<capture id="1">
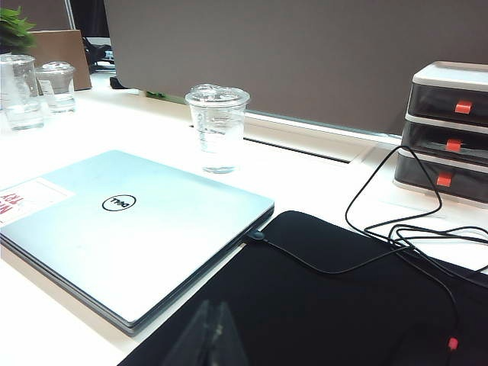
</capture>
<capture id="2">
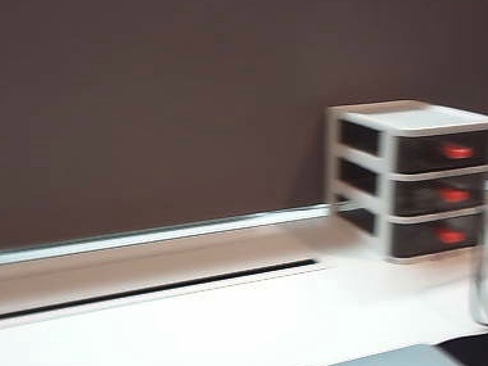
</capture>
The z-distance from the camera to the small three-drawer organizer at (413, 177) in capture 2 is 0.641 m.
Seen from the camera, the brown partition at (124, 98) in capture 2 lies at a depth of 0.661 m.
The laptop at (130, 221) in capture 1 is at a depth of 0.394 m.
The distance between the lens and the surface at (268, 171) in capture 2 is 0.760 m.
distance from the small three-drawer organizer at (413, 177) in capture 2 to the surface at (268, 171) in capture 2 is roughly 0.193 m
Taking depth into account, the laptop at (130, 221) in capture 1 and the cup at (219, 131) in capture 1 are 0.184 m apart.
